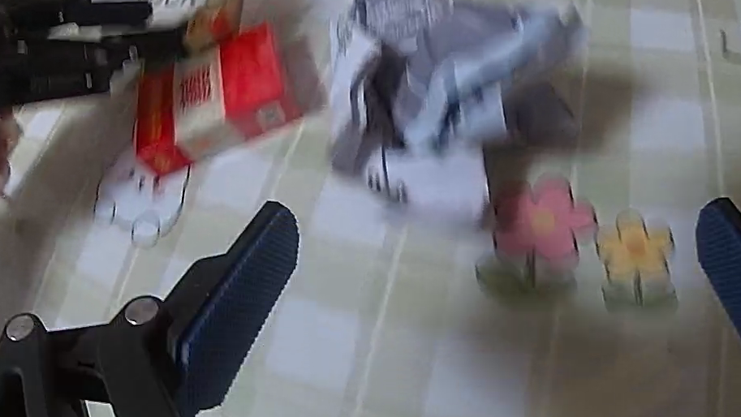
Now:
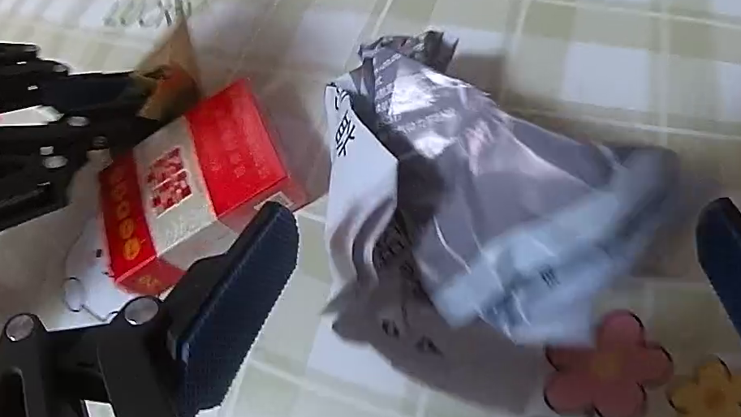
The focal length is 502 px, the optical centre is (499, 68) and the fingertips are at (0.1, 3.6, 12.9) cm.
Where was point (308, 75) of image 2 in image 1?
[312, 30]
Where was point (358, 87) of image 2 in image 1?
[354, 16]
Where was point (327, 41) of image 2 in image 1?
[327, 6]
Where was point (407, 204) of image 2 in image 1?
[387, 85]
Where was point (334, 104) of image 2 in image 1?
[336, 27]
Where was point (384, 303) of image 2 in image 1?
[369, 158]
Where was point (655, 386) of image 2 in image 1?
[584, 234]
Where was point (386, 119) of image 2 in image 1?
[375, 30]
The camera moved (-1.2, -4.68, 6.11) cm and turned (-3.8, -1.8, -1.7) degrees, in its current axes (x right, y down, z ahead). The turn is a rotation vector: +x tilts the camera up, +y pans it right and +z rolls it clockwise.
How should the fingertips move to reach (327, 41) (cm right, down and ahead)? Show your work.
In image 1: (327, 6)
Lens distortion: small
Without the rotation = (327, 6) rotated by (3.8, 1.8, 1.7) degrees = (345, -32)
Disparity in y = -32 - 41 = -73 px
Pixels from centre = -32 - 68 = -100 px
Depth = (focal length * move down - pixels from centre * move ahead) / disparity = (502 * (-4.68) - (-100) * 6.11) / (-73) = (-2349.36 - (-611)) / (-73) = -1738.36 / (-73) = 23.8 cm
Right of the camera ~ -8.5 cm
Down from the camera ~ -1.3 cm
From the fingertips = (right, down, depth) - fingertips = (-8.5, -1.3, 23.8) - (0.1, 3.6, 12.9) = (-8.6, -4.9, 10.9) cm
Between the fingers? no
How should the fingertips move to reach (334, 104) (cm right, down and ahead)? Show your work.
In image 1: (336, 27)
Lens distortion: small
Without the rotation = (336, 27) rotated by (3.8, 1.8, 1.7) degrees = (354, -11)
Disparity in y = -11 - 104 = -115 px
Pixels from centre = -11 - 68 = -79 px
Depth = (focal length * move down - pixels from centre * move ahead) / disparity = (502 * (-4.68) - (-79) * 6.11) / (-115) = (-2349.36 - (-482.69)) / (-115) = -1866.67 / (-115) = 16.2 cm
Right of the camera ~ -5.6 cm
Down from the camera ~ 1.2 cm
From the fingertips = (right, down, depth) - fingertips = (-5.6, 1.2, 16.2) - (0.1, 3.6, 12.9) = (-5.7, -2.4, 3.3) cm
Between the fingers? no
